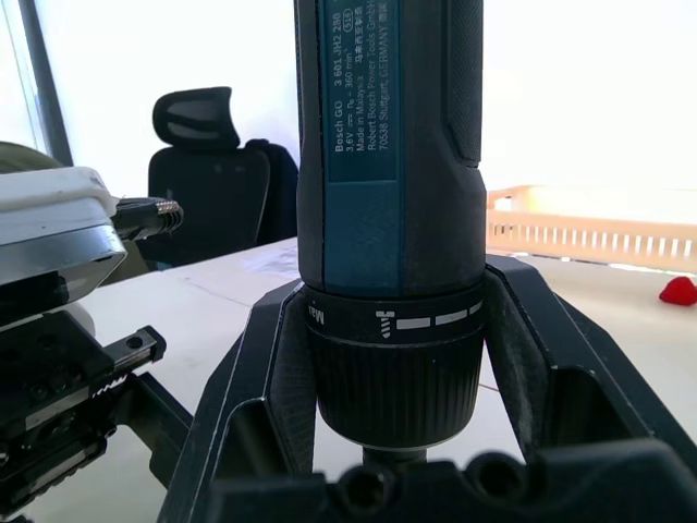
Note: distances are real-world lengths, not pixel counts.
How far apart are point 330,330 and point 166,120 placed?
125.5 cm

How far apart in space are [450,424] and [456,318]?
0.078 feet

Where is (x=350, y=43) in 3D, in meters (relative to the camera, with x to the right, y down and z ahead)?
(0.000, -0.035, 0.069)

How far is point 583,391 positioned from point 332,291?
0.140 feet

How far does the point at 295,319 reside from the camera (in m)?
0.084

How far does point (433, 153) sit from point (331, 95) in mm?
20

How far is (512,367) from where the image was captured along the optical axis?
2.88 inches

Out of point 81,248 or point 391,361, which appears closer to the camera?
point 391,361

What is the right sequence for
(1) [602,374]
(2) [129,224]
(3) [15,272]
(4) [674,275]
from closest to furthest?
(1) [602,374] → (3) [15,272] → (2) [129,224] → (4) [674,275]

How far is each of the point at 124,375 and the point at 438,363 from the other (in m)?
0.122

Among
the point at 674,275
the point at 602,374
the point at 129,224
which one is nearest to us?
the point at 602,374

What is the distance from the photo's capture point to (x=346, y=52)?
0.070m

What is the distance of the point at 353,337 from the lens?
78 mm

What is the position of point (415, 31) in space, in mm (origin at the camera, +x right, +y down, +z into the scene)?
(11, -36, 67)

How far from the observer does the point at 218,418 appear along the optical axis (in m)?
0.060

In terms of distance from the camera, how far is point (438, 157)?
2.86 inches

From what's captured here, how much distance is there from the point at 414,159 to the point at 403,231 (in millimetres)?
12

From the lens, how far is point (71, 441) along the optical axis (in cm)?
14.0

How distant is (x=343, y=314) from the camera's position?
78mm

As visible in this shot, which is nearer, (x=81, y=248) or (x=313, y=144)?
(x=313, y=144)

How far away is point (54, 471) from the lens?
13.3cm

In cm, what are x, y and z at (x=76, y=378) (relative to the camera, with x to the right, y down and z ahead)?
(-8.3, 3.6, 12.8)

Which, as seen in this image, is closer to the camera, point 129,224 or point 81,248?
point 81,248
